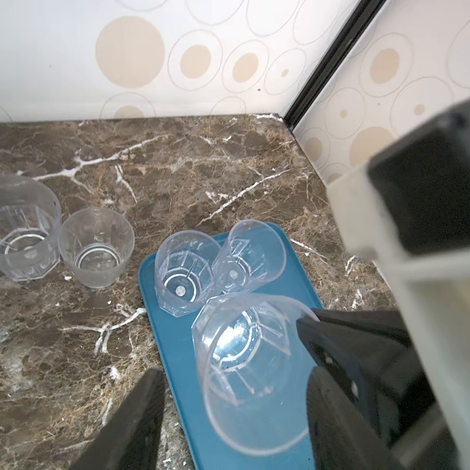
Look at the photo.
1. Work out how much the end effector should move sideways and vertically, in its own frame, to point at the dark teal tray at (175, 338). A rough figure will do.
8 centimeters to the left, 18 centimeters down
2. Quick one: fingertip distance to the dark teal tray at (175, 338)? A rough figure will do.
27 centimeters
